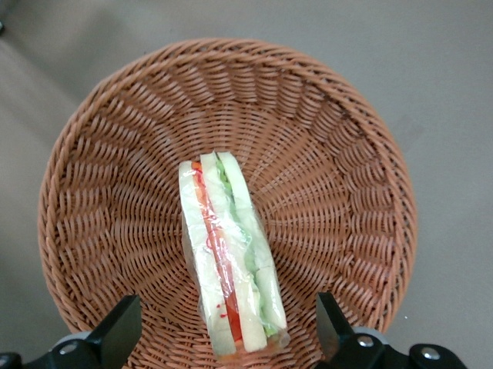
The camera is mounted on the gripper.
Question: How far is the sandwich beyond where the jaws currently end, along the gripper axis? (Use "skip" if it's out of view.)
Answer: Around 2.6 centimeters to go.

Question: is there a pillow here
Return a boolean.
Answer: False

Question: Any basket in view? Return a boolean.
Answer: True

